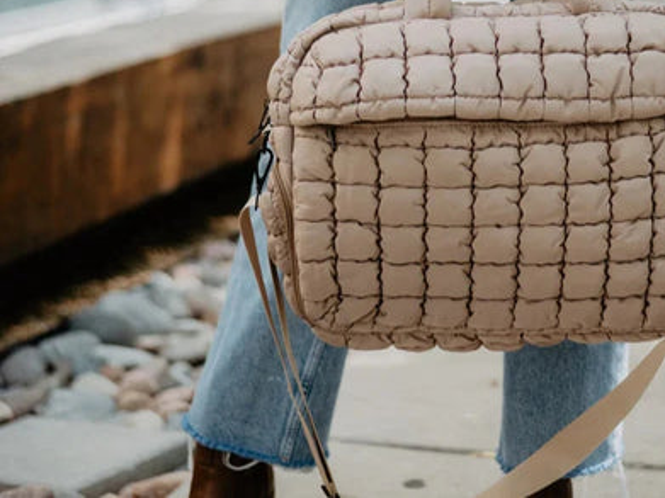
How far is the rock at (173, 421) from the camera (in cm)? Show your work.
Edges: (163, 418), (185, 418)
True size ≈ 4.4 cm
Size in the image = 185 - 163 = 22 px
Focal length ≈ 1460 px
Distance = focal length · true size / size in the image = 1460 · 4.4 / 22 = 292.0 cm
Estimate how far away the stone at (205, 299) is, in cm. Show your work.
Edges: (203, 281), (203, 322)
True size ≈ 10.0 cm
Size in the image = 322 - 281 = 41 px
Distance = focal length · true size / size in the image = 1460 · 10.0 / 41 = 356.1 cm
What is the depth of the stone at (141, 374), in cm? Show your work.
Edges: (119, 389), (168, 364)
True size ≈ 11.6 cm
Size in the image = √((168 - 119)² + (389 - 364)²) = 55 px
Distance = focal length · true size / size in the image = 1460 · 11.6 / 55 = 307.9 cm
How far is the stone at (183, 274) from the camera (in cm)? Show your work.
Edges: (172, 280), (200, 267)
True size ≈ 8.2 cm
Size in the image = √((200 - 172)² + (280 - 267)²) = 31 px
Distance = focal length · true size / size in the image = 1460 · 8.2 / 31 = 386.2 cm
